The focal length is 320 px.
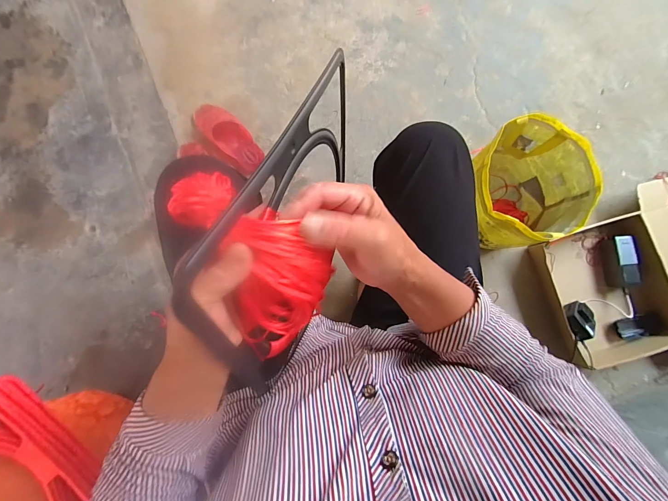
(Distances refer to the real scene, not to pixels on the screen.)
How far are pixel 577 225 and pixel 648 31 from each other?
2.465 ft

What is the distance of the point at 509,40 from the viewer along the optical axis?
0.882 meters

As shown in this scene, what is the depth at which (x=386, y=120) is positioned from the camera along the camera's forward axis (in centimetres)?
88.7

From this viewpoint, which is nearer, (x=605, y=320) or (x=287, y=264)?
(x=287, y=264)

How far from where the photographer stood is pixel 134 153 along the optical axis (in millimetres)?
922

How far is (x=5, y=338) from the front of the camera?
87.7 cm

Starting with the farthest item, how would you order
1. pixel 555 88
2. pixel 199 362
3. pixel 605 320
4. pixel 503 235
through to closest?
pixel 555 88
pixel 605 320
pixel 503 235
pixel 199 362

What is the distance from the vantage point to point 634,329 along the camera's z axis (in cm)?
73.9

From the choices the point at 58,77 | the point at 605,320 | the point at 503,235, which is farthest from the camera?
the point at 58,77

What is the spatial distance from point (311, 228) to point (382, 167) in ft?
1.036

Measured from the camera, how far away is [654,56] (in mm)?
856

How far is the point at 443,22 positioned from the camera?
2.947ft

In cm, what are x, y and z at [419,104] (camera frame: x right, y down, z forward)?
(24.1, -40.5, 88.4)

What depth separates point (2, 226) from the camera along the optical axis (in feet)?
2.973

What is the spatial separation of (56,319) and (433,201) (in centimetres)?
100.3

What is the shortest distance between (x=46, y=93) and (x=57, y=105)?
0.064 meters

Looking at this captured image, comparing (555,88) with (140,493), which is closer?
(140,493)

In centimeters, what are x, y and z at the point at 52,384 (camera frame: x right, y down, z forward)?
(-72.7, 34.8, 84.7)

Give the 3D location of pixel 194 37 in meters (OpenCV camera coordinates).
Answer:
(-0.384, -0.591, 0.914)

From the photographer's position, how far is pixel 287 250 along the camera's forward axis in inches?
9.67

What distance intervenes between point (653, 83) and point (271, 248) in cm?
120.6

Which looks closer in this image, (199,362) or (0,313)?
(199,362)

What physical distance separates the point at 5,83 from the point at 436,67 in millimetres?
1220
